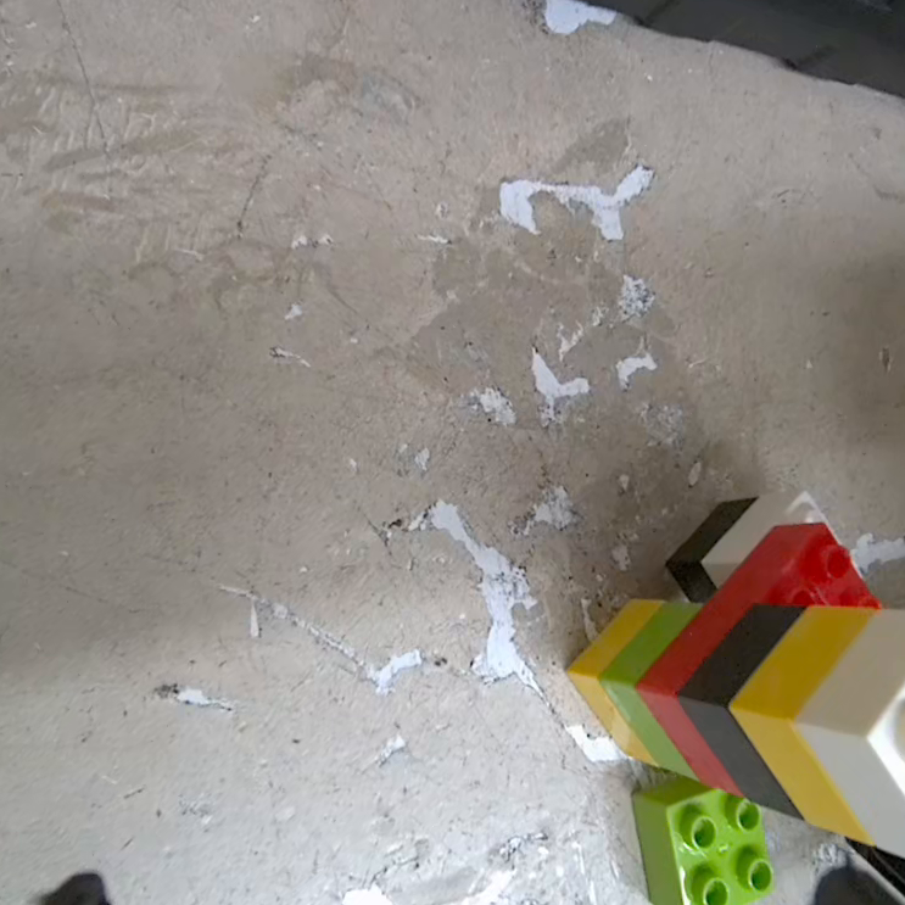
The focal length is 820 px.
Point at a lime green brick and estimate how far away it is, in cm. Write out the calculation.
Location: (702, 828)
Edge pixels: (643, 860), (763, 838)
Size in the image = sqrt((763 - 643)^2 + (860 - 838)^2) = 122 px
Actual size ≈ 3.6 cm
Distance = focal length * actual size / size in the image = 820 * 3.6 / 122 = 24.2 cm
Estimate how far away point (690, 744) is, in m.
0.21
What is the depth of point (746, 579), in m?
0.22
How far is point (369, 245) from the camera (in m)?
0.24
